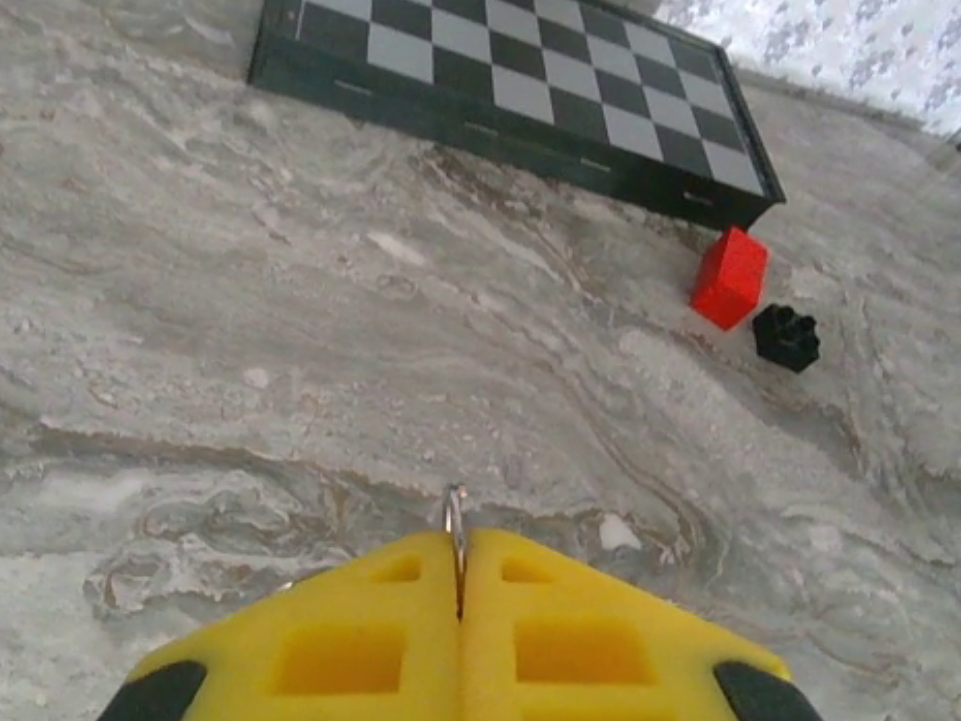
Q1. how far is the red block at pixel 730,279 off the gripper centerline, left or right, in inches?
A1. Probably 6.5in to the right.

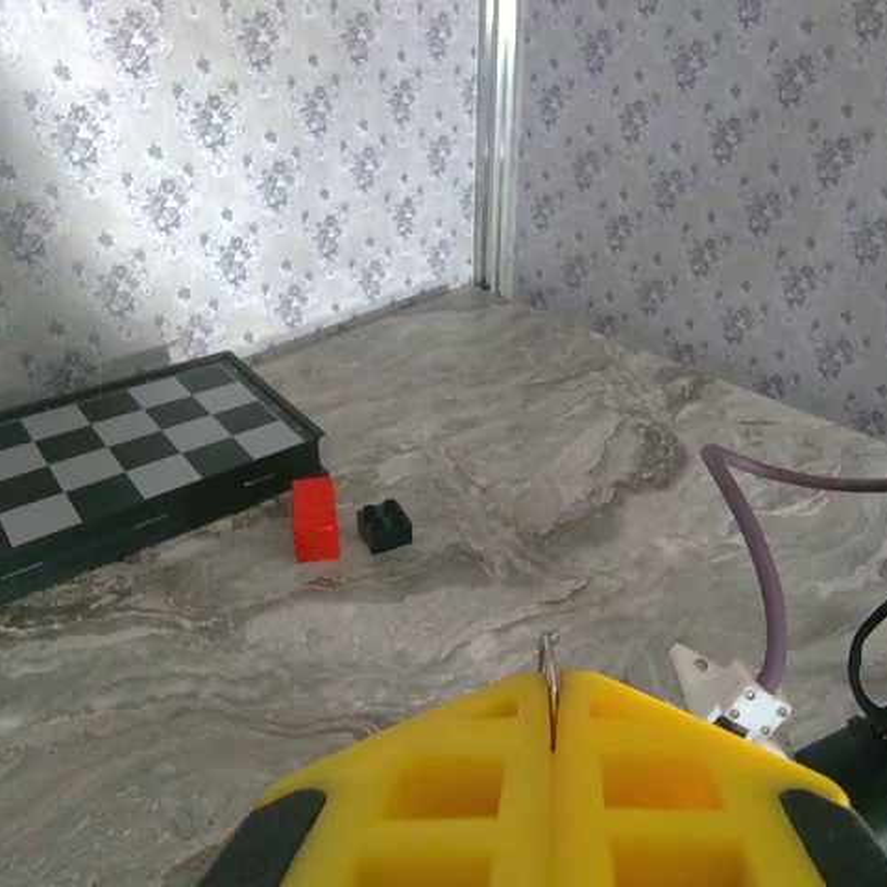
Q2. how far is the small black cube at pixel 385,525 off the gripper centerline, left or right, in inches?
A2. Probably 4.6in to the left.

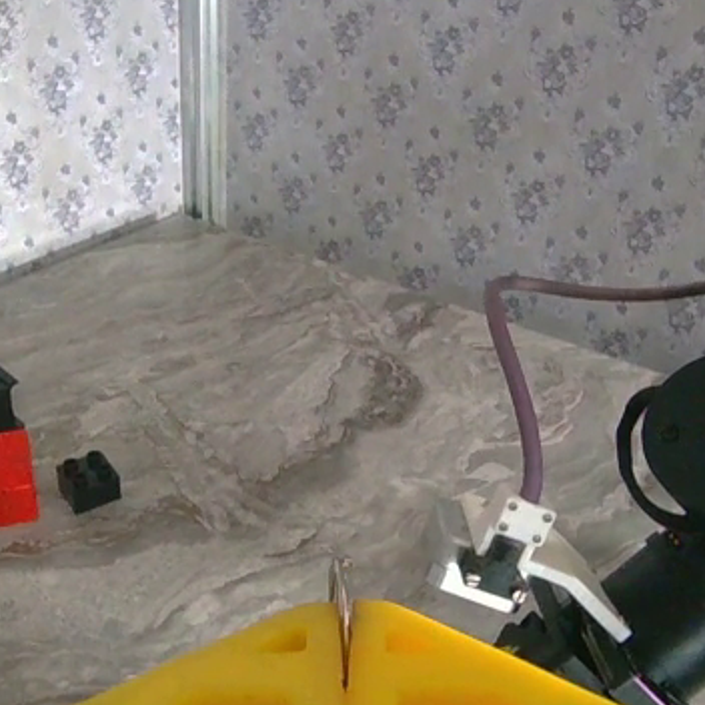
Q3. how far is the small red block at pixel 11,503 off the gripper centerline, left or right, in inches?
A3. Probably 8.0in to the left.

